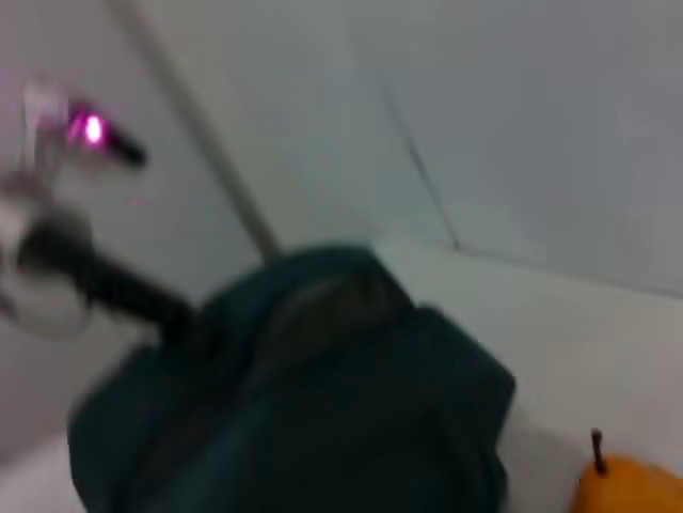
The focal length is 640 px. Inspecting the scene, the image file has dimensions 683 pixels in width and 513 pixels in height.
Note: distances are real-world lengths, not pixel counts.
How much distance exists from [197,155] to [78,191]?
0.26 metres

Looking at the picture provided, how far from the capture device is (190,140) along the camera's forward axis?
4.756 feet

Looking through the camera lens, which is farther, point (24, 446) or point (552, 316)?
point (24, 446)

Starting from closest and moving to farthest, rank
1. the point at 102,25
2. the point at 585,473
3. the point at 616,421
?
the point at 585,473, the point at 616,421, the point at 102,25

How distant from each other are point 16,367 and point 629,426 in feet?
4.66

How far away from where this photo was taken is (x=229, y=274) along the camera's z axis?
5.123ft

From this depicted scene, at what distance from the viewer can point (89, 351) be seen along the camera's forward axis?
155.0cm

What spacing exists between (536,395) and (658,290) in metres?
0.14

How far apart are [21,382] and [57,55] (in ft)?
2.42

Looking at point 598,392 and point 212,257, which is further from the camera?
point 212,257

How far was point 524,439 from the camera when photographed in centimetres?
48.0

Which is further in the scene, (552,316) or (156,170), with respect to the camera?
(156,170)

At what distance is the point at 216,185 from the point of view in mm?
1491

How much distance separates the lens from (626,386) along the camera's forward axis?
0.48 metres

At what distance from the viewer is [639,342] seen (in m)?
0.51

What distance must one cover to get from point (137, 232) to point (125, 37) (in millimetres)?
414

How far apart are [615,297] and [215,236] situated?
1.10m

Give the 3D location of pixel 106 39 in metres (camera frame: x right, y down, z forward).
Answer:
(-0.496, -0.449, 1.334)

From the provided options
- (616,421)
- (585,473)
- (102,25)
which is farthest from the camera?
(102,25)

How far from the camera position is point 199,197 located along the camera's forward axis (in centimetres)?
148.1

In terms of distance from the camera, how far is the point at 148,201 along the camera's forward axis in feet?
4.76

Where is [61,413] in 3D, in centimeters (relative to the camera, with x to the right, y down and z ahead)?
(-68.6, 36.8, 155.8)

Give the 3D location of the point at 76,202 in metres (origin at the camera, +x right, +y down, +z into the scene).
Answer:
(-0.588, -0.121, 1.406)
